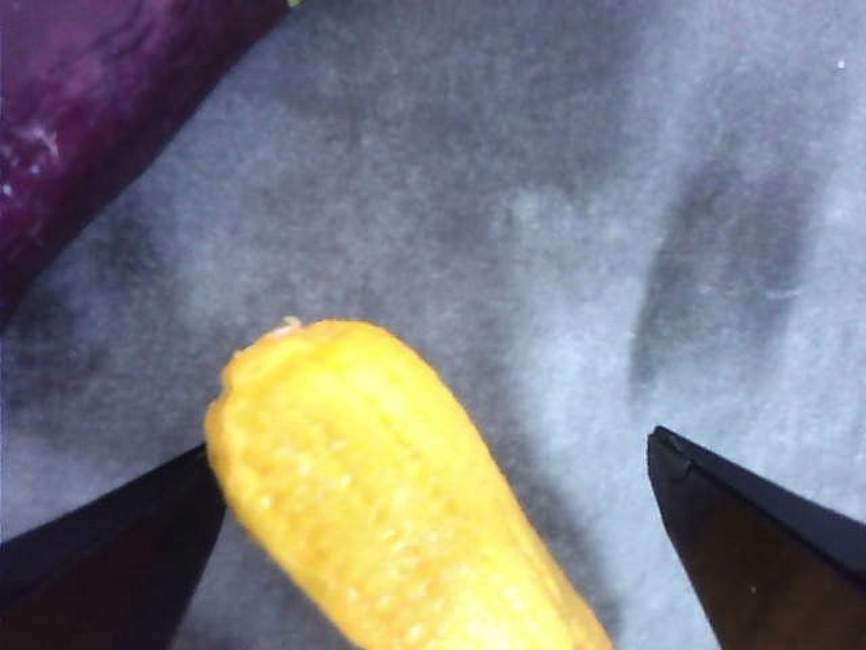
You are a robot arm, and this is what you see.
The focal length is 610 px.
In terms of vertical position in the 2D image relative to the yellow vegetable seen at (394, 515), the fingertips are further up.
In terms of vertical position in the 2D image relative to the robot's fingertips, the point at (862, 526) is further down.
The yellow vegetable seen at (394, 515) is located 28 mm from the end effector's fingertips.
